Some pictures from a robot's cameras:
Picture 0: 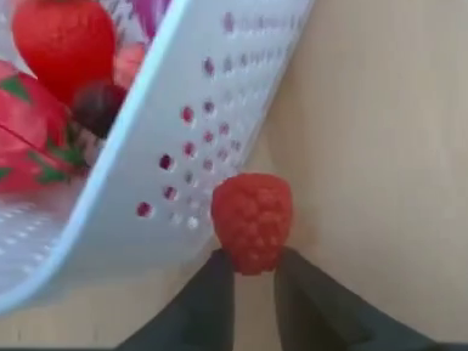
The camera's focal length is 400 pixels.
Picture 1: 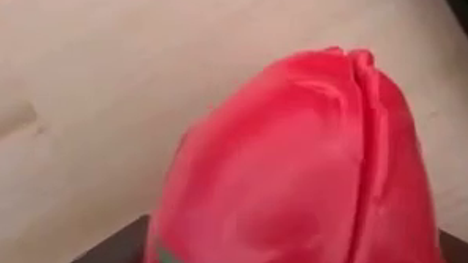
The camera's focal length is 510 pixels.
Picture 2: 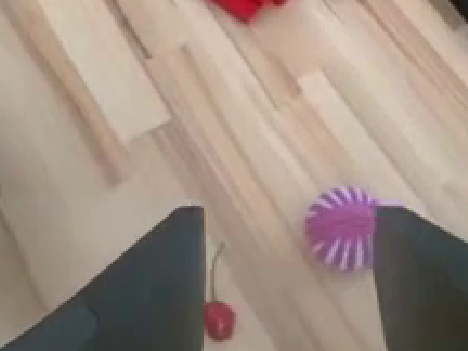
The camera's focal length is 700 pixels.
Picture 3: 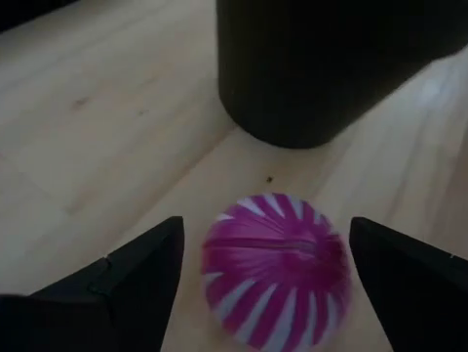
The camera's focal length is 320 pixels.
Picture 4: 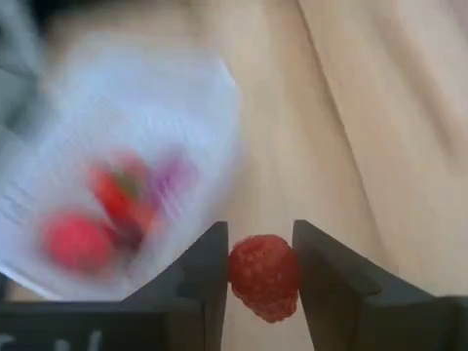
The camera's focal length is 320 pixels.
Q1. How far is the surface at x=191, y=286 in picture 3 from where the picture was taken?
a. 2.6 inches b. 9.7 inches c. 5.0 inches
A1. c

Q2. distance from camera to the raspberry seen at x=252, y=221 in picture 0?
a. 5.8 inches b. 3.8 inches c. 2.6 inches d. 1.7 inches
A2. b

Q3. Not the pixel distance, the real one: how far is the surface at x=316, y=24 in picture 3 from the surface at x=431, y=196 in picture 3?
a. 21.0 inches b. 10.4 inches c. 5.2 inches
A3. c

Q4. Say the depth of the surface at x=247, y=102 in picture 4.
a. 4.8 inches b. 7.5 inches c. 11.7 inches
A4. c

